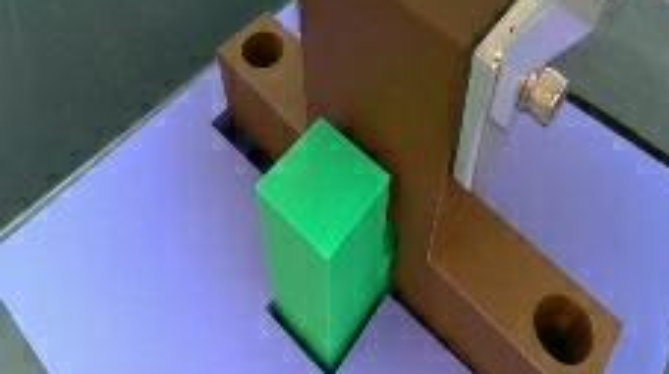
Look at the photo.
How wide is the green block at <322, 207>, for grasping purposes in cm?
4.4 cm
